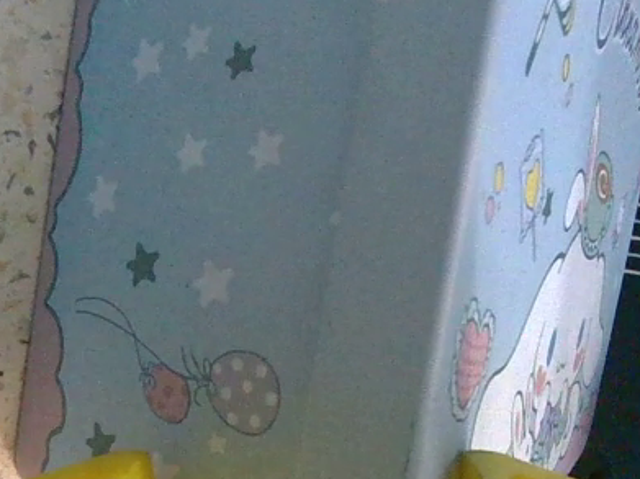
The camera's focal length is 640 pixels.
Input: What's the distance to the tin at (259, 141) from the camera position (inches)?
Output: 3.3in
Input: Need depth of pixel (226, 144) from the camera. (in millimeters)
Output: 87mm
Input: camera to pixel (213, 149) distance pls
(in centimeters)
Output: 8.8cm
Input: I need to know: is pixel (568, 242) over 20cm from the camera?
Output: no
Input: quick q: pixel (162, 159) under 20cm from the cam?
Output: yes
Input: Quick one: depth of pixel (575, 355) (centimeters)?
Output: 15.7cm
